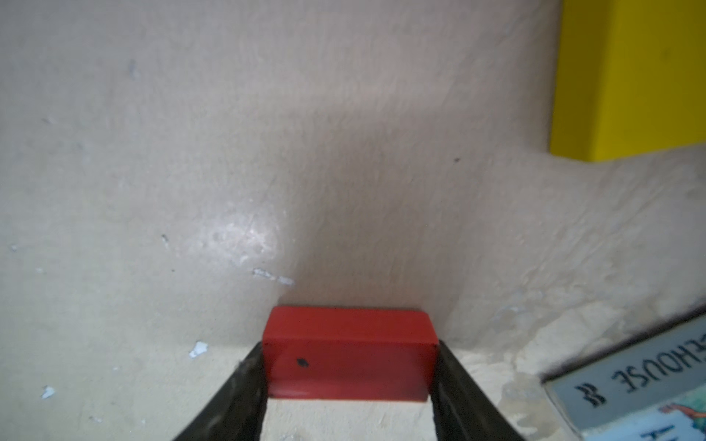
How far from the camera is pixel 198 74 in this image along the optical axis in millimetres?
71

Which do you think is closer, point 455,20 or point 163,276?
point 455,20

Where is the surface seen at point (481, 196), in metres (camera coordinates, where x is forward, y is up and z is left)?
(0.083, 0.007, -0.044)

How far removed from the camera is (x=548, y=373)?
0.365 ft

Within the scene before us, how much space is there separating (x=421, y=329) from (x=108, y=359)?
0.134m

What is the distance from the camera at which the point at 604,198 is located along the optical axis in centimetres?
8.3

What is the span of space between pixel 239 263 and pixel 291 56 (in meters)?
0.067

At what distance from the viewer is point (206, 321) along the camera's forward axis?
0.332ft

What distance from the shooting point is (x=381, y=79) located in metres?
0.071

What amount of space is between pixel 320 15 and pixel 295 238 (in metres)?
0.063

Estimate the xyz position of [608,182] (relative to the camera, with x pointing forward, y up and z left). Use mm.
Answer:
(81, 11, -85)

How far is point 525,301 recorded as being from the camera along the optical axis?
9.8cm

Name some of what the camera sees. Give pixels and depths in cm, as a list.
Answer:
- red block [350, 357]: 8.5 cm
- table [153, 153]: 7.8 cm

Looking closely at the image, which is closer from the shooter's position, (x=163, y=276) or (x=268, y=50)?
(x=268, y=50)

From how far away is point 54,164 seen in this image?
0.080 m

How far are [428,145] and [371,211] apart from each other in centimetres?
2.7

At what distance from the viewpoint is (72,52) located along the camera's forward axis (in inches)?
2.72

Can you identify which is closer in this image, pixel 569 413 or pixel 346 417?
pixel 569 413
